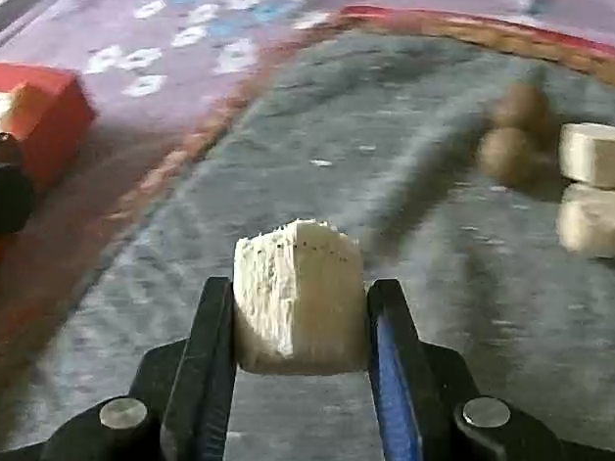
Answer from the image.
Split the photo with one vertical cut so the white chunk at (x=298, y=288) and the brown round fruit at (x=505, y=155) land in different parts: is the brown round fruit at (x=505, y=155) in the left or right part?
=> right
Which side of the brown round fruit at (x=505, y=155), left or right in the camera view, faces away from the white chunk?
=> right
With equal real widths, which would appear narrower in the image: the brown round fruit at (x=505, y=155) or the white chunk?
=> the brown round fruit
